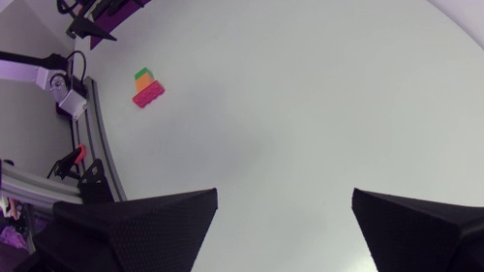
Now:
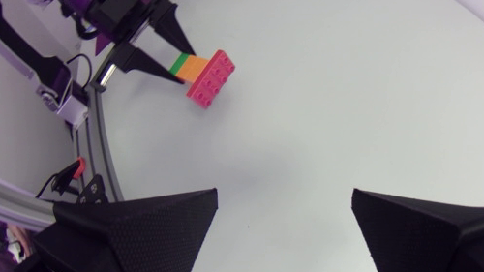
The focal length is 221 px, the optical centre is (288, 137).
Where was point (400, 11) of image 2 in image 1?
[369, 13]
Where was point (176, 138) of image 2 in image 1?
[166, 127]
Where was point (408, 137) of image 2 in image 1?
[358, 129]
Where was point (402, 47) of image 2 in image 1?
[364, 49]
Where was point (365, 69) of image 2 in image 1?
[326, 69]
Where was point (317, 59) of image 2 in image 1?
[285, 60]
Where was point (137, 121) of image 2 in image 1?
[132, 112]
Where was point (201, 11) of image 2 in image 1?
[188, 11]
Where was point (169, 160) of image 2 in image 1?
[160, 145]
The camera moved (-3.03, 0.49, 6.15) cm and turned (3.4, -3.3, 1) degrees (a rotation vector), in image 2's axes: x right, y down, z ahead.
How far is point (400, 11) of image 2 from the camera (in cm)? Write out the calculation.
Same point in image 1: (369, 13)
Lens distortion: too large to triangulate
Depth by eye: about 36.2 cm
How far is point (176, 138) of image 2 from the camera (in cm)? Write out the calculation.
Same point in image 1: (166, 127)
Lens distortion: too large to triangulate
Depth by eye: about 29.7 cm
